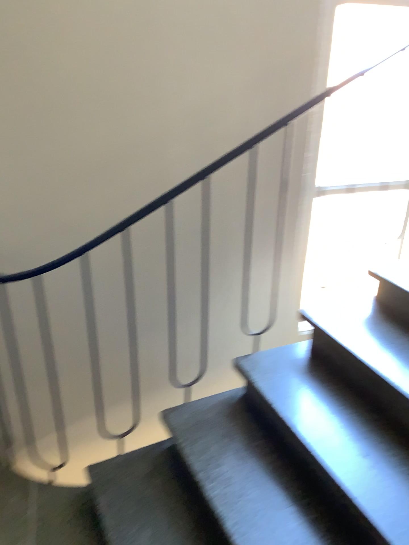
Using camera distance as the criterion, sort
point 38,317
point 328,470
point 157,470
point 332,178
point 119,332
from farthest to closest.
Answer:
point 332,178 → point 119,332 → point 38,317 → point 157,470 → point 328,470

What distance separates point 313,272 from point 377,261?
0.91 ft

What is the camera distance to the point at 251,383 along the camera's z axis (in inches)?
68.9

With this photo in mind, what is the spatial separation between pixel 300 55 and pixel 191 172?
646 mm

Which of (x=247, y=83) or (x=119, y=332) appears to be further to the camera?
(x=119, y=332)

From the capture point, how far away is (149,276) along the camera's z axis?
1998 mm

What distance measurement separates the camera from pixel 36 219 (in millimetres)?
1741

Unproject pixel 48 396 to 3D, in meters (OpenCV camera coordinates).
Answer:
(-0.70, 0.59, 2.06)

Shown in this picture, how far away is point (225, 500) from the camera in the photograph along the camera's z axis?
1.44 m

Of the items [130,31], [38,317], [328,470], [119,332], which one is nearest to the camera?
[328,470]

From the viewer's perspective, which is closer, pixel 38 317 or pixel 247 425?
pixel 247 425

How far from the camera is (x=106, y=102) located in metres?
1.66

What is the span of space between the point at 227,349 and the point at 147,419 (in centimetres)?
54

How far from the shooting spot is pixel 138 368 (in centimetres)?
216

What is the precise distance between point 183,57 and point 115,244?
77 centimetres

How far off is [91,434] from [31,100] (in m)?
1.54

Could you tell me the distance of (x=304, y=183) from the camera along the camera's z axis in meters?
2.29

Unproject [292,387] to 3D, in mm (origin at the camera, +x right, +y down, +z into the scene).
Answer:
(333, 457, 1710)

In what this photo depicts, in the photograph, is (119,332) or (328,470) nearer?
(328,470)

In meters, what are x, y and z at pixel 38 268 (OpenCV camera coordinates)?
(-0.53, 0.01, 1.44)

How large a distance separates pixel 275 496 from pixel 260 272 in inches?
40.1

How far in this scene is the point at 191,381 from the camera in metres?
2.30

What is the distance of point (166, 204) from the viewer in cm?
185
